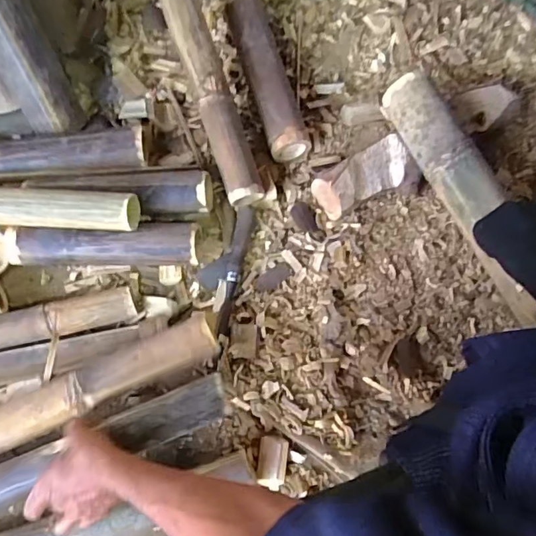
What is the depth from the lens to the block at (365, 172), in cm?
72.4
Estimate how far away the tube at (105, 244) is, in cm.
69.2
